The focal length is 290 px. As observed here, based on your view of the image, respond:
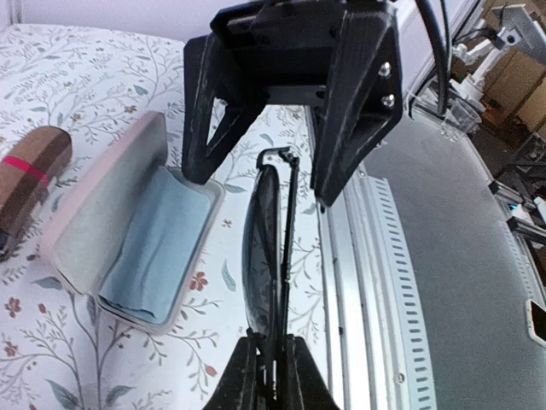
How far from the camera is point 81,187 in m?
0.17

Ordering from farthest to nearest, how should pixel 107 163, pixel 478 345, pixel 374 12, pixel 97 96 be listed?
pixel 97 96
pixel 478 345
pixel 107 163
pixel 374 12

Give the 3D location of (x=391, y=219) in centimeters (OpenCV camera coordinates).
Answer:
(16.3, 2.5, 37.0)

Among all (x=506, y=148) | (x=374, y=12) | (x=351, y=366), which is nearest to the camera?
(x=374, y=12)

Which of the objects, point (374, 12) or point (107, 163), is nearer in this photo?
point (374, 12)

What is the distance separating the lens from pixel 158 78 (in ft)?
1.34

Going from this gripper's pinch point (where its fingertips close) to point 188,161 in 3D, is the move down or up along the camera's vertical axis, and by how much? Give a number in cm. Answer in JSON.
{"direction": "up", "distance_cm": 7.1}

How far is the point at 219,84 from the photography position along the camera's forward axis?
5.91 inches

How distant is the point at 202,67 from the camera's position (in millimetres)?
134

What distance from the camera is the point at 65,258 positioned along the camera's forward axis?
152mm

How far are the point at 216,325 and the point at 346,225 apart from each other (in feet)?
0.63

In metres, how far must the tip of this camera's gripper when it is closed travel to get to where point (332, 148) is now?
0.07

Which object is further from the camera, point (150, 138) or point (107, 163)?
point (150, 138)

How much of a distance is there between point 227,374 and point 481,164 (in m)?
0.85

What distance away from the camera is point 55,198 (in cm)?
23.6

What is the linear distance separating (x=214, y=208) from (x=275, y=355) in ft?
0.74

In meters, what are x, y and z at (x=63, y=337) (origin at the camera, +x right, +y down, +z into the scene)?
(-0.161, 0.106, 0.170)

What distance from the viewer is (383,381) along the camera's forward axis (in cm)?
22.7

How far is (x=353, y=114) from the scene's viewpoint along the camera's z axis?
0.10 metres

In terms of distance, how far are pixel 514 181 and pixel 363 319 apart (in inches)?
140.40

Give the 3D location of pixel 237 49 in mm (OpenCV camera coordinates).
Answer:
(-18, -86, 149)

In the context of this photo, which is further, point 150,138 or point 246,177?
point 246,177

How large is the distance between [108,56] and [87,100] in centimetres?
13.9

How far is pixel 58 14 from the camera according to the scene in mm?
456

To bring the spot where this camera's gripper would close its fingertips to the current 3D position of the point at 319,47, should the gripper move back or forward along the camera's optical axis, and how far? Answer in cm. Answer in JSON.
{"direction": "forward", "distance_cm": 3.2}

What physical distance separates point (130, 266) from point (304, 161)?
0.847ft

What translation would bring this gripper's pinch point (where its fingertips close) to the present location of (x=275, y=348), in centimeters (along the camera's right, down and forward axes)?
(0.1, -0.7, -1.2)
